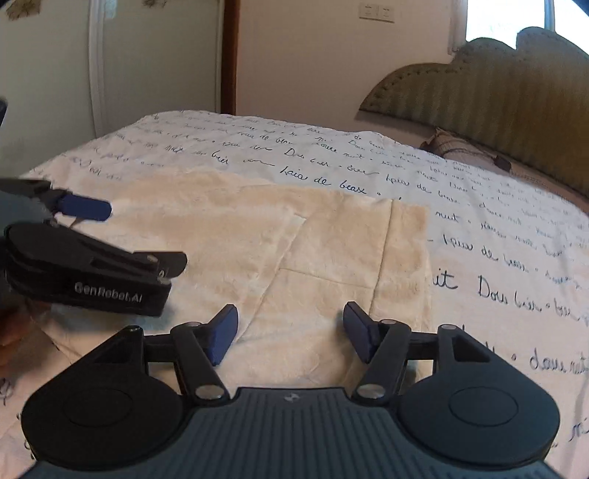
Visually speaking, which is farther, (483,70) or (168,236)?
(483,70)

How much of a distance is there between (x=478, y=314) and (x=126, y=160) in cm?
51.5

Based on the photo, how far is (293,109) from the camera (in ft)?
4.471

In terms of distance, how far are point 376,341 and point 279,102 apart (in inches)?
60.08

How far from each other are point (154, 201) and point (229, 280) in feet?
0.402

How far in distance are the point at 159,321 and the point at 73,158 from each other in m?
0.455

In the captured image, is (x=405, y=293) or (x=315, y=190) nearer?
(x=405, y=293)

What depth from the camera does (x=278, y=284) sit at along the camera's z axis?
0.568 feet

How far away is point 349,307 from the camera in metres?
0.129

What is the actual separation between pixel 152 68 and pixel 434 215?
1.213 m

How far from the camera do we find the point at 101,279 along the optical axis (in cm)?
9.8

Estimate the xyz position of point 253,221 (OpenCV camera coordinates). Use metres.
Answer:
(-0.030, -0.021, 0.216)

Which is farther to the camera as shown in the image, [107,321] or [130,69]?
[130,69]

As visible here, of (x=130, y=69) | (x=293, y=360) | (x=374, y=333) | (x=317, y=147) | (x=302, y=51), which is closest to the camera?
(x=374, y=333)

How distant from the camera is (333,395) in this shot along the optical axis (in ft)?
0.186

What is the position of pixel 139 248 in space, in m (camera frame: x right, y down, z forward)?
(-0.119, 0.000, 0.192)

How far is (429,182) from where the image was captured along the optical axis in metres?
0.398

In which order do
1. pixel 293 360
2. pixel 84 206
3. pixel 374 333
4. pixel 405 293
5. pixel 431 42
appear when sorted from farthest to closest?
pixel 431 42 > pixel 84 206 > pixel 405 293 > pixel 293 360 > pixel 374 333

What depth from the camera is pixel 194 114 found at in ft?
2.117

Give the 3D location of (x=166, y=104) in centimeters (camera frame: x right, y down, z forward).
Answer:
(-57.8, -66.5, 105.9)

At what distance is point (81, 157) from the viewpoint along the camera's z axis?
0.380 meters

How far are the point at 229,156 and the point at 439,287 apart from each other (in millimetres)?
344

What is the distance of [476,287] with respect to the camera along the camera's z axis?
20.8 cm
